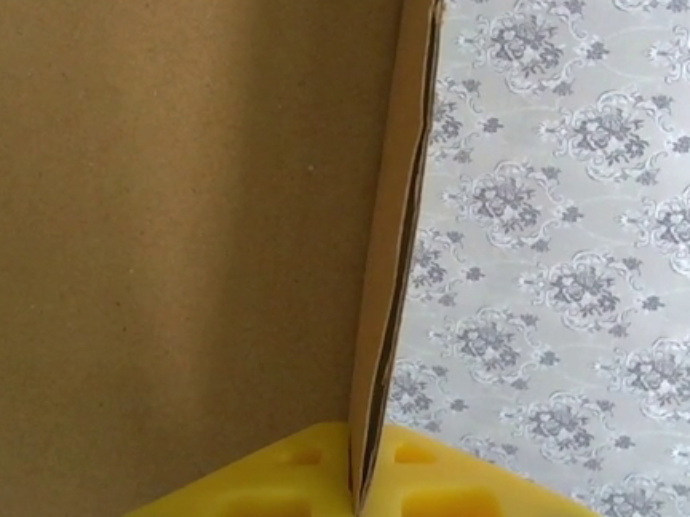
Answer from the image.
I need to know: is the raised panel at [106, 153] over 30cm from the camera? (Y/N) N
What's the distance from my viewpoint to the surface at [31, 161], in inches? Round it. 5in
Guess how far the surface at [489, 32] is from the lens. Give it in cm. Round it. 44cm
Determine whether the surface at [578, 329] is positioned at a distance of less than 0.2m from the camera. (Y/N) N
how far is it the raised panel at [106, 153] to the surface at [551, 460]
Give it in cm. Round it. 48cm
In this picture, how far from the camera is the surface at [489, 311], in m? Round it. 0.50m
